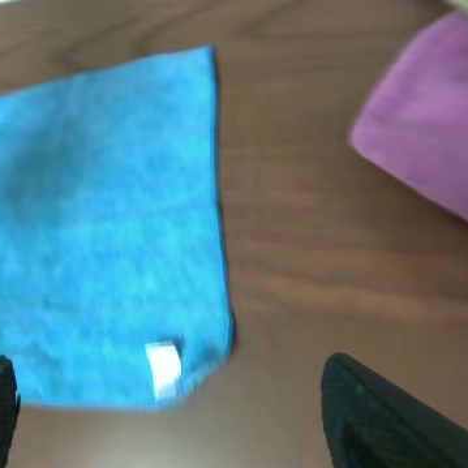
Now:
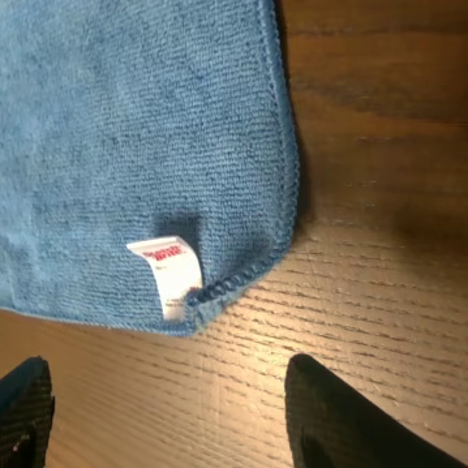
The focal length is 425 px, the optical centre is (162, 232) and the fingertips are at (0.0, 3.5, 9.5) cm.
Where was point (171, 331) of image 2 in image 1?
[159, 404]
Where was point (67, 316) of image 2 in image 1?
[86, 403]
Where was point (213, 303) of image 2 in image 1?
[191, 378]
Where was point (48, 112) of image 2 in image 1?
[102, 281]
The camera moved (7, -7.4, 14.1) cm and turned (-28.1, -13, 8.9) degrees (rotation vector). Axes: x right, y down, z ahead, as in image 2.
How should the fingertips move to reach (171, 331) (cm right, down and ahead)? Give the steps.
Match in image 1: (159, 404)
Lens distortion: small
Corrected for the turn = (159, 404) rotated by (28.1, 13, -8.9) degrees = (265, 179)
Disparity in y = 179 − 331 = -152 px
Pixels from centre = 179 − 232 = -53 px
Depth = (focal length × move down − pixels from centre × move ahead) / disparity = (425 × (-7.4) − (-53) × 14.1) / (-152) = (-3145 − (-747.3)) / (-152) = -2397.7 / (-152) = 15.8 cm
Right of the camera = (x − centre x) × depth / focal length = (171 − 162) × 15.8 / 425 = 0.3 cm
Down from the camera = (y − centre y) × depth / focal length = (331 − 232) × 15.8 / 425 = 3.7 cm
Offset = (right, down, depth) − fingertips = (0.3, 3.7, 15.8) − (0.0, 3.5, 9.5) = (0.3, 0.2, 6.3) cm
Would closing now pinch that exact spot? no
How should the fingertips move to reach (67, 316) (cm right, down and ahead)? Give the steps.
Match in image 1: (86, 403)
Lens distortion: small
Corrected for the turn = (86, 403) rotated by (28.1, 13, -8.9) degrees = (196, 187)
Disparity in x = 196 − 67 = 129 px
Pixels from centre = 196 − 162 = 34 px
Depth = (focal length × move right − pixels from centre × move ahead) / disparity = (425 × 7 − 34 × 14.1) / 129 = (2975 − 479.4) / 129 = 2495.6 / 129 = 19.3 cm
Right of the camera = (x − centre x) × depth / focal length = (67 − 162) × 19.3 / 425 = -4.3 cm
Down from the camera = (y − centre y) × depth / focal length = (316 − 232) × 19.3 / 425 = 3.8 cm
Offset = (right, down, depth) − fingertips = (-4.3, 3.8, 19.3) − (0.0, 3.5, 9.5) = (-4.3, 0.3, 9.8) cm
Would closing now pinch that exact spot? no
